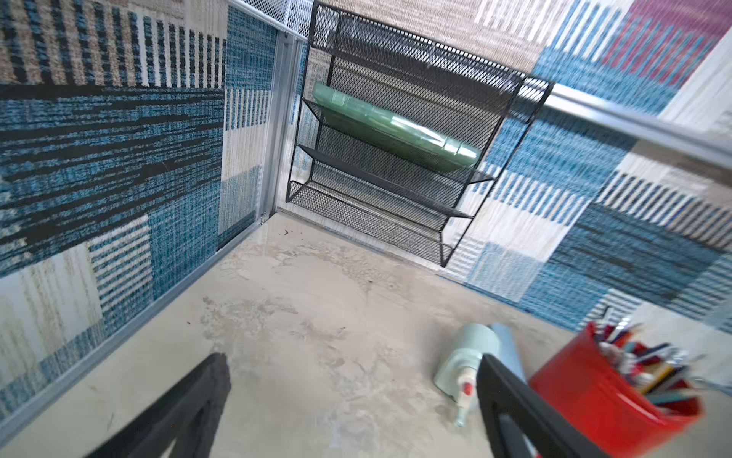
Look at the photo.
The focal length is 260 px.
- Farther one, point (535, 84) or point (166, 37)?
- point (535, 84)
- Is point (411, 382) nearer the camera than point (552, 436), or is it the reverse?
- point (552, 436)
- what depth is point (416, 130) at
Give it in cm. Roughly is fine.
- roughly 41 centimetres
- In this picture, how far from the camera is point (263, 230) (cm)? Roughly is fine.
- roughly 52 centimetres
- Along the viewing direction, how far away is point (222, 177) (cm)? Roughly is fine.
- roughly 44 centimetres
- Estimate the true distance between point (263, 230) and point (535, 84). Give it in cm. Roughly is fine.
- roughly 53 centimetres
- Measure the straight-line distance from point (222, 177) to point (416, 130). Give it in cm. Roughly is fine.
- roughly 33 centimetres
